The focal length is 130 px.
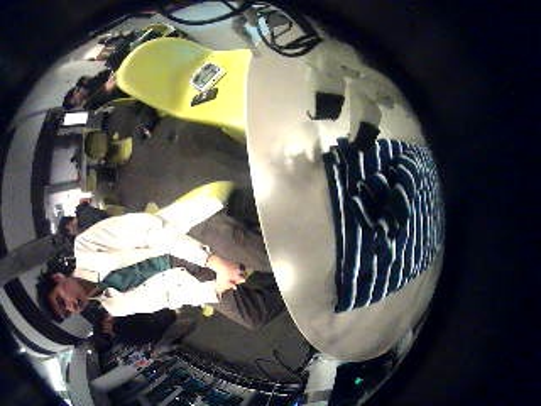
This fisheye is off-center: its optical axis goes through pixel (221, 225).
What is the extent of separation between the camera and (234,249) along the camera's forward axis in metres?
0.424

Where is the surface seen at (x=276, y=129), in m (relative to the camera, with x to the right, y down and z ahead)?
(0.063, -0.108, 0.114)

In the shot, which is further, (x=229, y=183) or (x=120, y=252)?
(x=229, y=183)

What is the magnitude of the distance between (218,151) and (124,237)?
89.9 centimetres

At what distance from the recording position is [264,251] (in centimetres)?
41.0

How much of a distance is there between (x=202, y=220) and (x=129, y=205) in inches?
87.57

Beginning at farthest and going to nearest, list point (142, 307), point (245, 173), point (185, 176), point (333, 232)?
point (185, 176), point (245, 173), point (142, 307), point (333, 232)

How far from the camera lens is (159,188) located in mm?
1405

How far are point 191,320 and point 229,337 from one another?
104.3 centimetres

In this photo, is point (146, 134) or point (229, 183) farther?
point (146, 134)

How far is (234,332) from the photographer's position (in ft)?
4.572

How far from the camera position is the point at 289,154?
115mm

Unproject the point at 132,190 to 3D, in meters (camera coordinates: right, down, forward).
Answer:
(-1.452, -0.579, 1.803)

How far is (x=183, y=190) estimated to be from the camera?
1218mm

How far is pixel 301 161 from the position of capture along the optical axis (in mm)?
110

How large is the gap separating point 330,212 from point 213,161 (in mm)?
1019

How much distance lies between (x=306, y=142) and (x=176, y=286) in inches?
24.08

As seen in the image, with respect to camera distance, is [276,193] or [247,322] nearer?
[276,193]

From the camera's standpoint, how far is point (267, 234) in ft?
0.491

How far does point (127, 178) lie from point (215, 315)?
2.602m

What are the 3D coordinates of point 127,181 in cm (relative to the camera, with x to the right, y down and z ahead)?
(-163.5, -76.6, 185.8)

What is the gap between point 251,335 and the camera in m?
1.263

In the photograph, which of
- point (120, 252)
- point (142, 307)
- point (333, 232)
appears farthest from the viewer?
point (142, 307)
